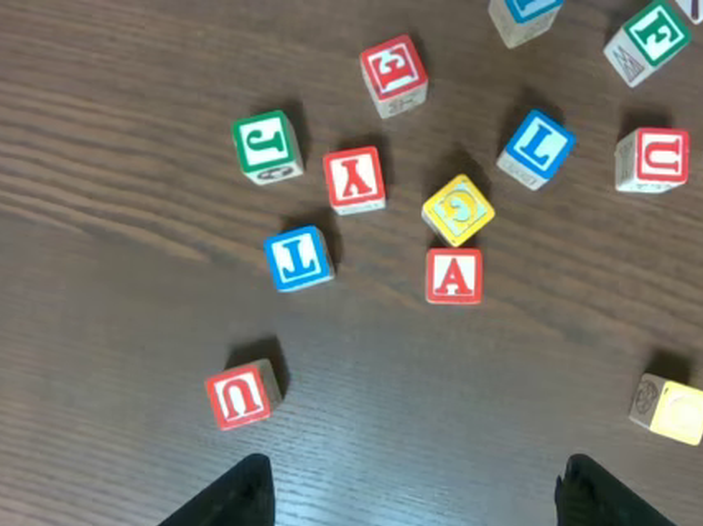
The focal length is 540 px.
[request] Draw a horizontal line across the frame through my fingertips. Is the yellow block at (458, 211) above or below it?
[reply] Above.
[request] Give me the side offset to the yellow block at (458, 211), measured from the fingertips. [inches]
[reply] Right: 1.0 in.
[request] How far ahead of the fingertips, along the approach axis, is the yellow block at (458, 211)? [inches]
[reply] About 8.5 in.
